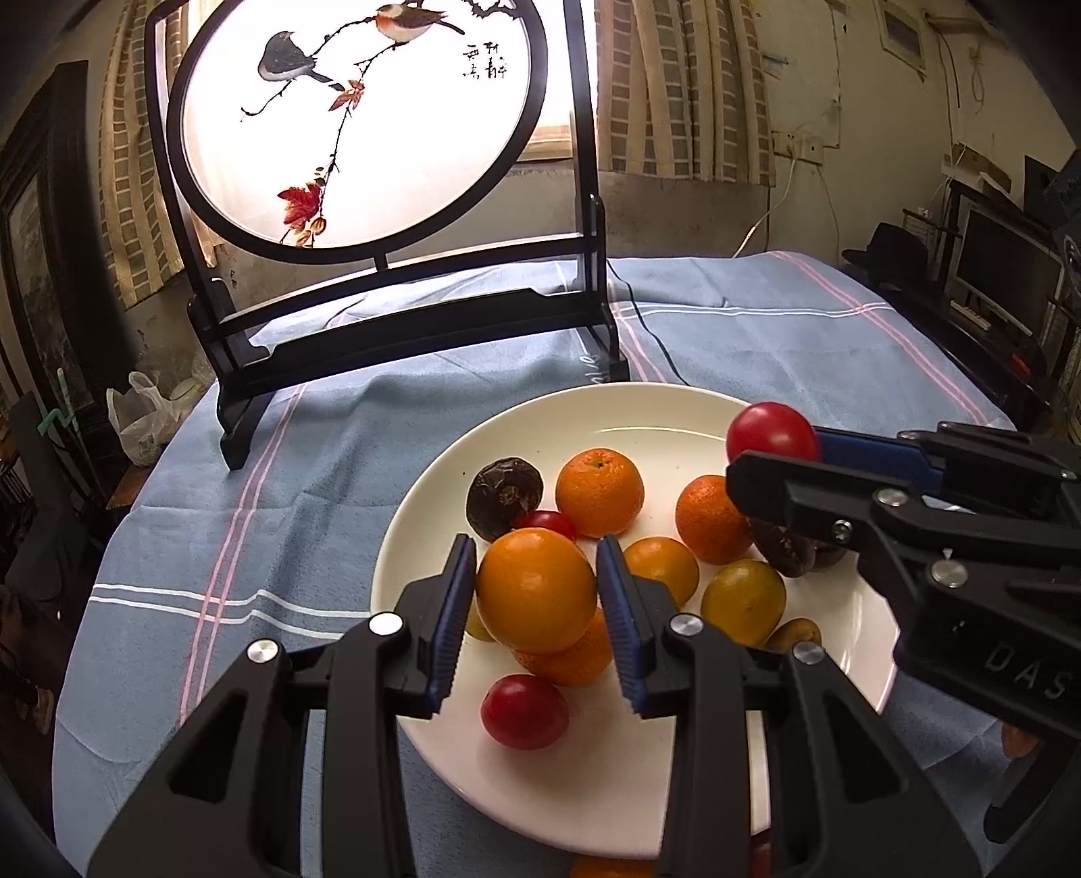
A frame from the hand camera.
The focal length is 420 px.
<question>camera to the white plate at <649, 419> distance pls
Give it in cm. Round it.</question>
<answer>26 cm from the camera.</answer>
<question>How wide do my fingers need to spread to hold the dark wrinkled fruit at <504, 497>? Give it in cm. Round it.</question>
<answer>Around 4 cm across.</answer>
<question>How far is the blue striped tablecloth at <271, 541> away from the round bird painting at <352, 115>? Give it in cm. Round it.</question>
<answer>They're about 30 cm apart.</answer>
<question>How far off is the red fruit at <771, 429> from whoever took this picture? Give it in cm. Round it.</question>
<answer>10 cm from the camera.</answer>
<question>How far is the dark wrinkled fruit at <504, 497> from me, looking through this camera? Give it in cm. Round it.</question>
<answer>About 19 cm.</answer>
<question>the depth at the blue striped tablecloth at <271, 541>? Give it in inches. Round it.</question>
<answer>I'd say 9 in.</answer>
